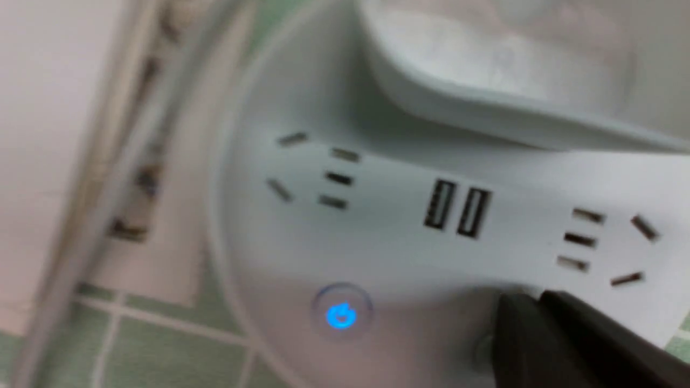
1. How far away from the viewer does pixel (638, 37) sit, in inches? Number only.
4.9
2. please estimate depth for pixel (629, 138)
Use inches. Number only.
2.9
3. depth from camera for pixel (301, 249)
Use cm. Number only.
12.9
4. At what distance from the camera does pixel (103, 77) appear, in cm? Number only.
12.3
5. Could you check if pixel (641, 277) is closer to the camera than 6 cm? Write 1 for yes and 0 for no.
0
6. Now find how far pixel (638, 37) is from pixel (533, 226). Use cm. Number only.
5.4
